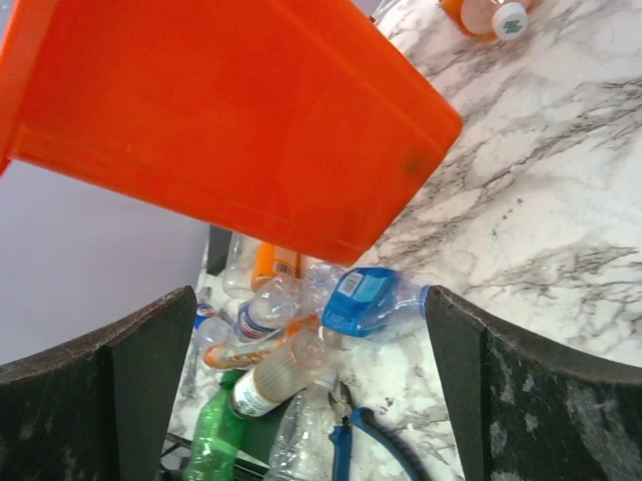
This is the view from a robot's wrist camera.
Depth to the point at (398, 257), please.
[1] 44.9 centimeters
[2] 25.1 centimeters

[1]

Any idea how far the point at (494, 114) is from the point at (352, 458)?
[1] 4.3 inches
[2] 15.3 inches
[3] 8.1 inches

[2]

